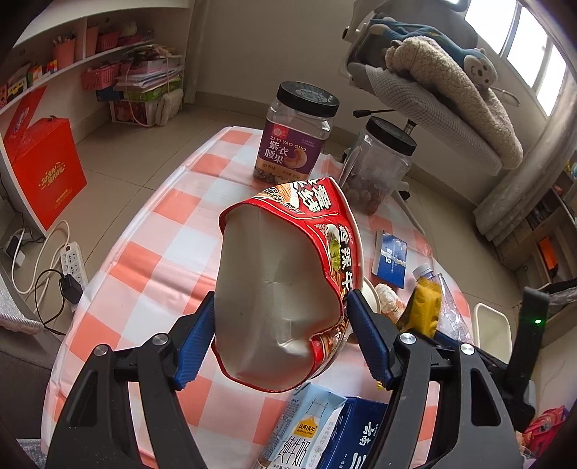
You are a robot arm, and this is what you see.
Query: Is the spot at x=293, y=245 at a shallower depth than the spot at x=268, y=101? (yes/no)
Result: yes
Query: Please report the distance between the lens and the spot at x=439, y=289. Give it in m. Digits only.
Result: 0.208
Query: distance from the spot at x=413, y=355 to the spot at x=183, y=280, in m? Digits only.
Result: 0.242
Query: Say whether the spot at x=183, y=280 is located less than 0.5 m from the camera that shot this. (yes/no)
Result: yes
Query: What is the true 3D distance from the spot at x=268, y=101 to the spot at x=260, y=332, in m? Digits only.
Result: 1.236
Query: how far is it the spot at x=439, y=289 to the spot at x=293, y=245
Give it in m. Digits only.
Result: 0.219
